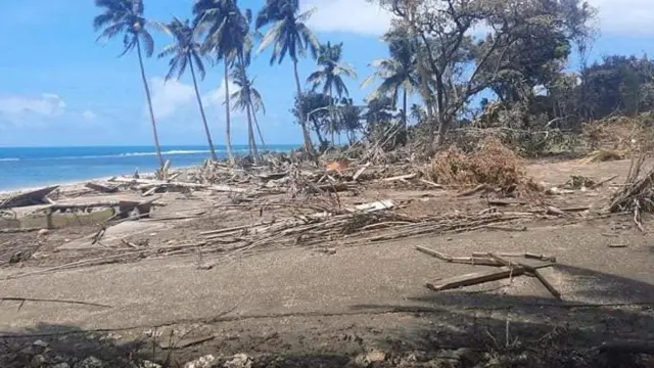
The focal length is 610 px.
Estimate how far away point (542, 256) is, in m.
6.936
